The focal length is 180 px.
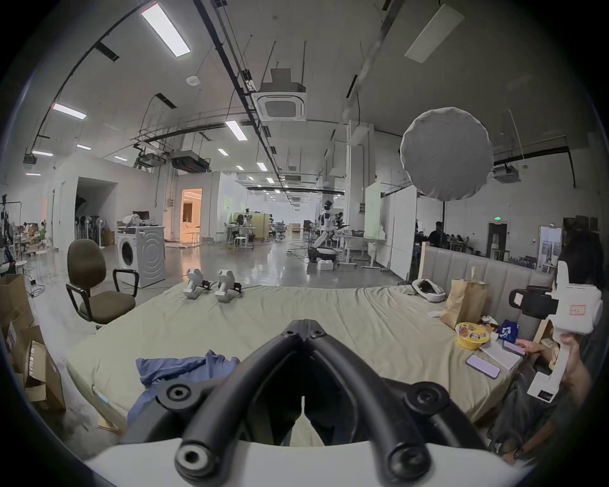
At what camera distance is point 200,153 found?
20.016 ft

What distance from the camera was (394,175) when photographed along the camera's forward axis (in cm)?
640.1

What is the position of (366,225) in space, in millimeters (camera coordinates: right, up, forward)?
(1696, 516, 4758)

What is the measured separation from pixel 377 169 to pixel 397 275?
474.7 centimetres

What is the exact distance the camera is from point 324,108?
5.059 metres

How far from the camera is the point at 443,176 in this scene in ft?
3.733

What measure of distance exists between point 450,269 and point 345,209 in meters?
5.558

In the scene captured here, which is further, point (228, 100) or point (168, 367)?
point (228, 100)

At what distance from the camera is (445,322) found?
0.708 m

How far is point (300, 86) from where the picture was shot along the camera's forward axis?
2527 mm

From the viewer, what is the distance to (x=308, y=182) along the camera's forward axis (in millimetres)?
7689

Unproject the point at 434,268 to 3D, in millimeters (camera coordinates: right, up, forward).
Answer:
(1030, -191, 1179)

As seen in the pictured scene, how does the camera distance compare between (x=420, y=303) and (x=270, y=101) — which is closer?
(x=420, y=303)

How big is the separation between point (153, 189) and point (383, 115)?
915.7cm

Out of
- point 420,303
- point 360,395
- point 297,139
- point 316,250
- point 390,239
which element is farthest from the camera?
point 297,139

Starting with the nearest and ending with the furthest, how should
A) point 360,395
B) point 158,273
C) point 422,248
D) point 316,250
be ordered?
point 360,395, point 422,248, point 158,273, point 316,250

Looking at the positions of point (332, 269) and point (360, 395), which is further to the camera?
point (332, 269)

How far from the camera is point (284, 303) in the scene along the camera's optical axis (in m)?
1.014

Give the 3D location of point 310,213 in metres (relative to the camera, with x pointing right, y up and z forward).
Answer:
(0.265, 1.326, 7.674)

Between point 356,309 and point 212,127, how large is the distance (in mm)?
5629

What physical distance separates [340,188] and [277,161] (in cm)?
311.9

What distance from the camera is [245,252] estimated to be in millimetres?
5345

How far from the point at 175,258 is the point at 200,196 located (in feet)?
12.526
